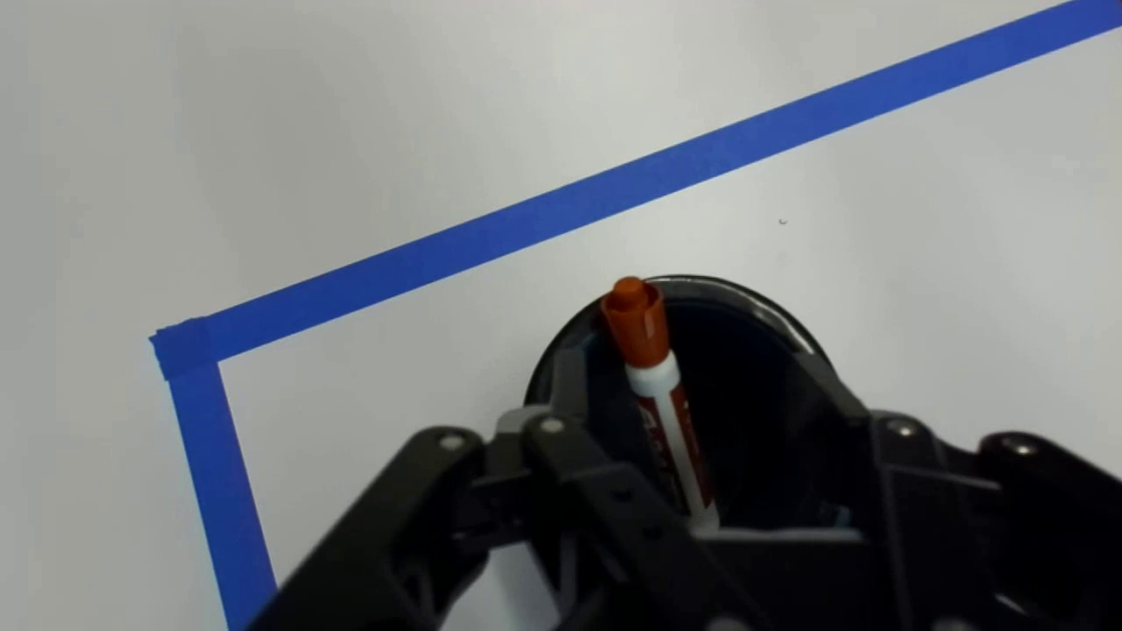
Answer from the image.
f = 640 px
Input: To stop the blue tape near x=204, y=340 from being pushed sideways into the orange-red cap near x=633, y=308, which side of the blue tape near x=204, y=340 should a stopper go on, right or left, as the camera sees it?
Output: right
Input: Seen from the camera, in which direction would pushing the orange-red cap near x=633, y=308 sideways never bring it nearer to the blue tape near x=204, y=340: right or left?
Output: right
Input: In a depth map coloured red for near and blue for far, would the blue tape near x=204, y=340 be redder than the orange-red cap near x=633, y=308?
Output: no
